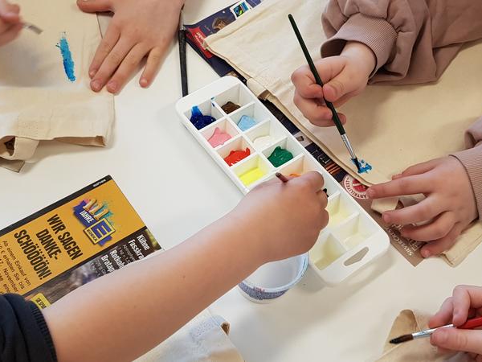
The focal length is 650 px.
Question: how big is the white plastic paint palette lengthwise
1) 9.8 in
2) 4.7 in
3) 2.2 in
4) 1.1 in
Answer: 1) 9.8 in

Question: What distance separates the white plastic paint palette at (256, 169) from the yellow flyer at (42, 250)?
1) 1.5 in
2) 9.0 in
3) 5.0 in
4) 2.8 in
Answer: 2) 9.0 in

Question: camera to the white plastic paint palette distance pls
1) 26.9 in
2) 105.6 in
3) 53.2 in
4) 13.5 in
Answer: 1) 26.9 in

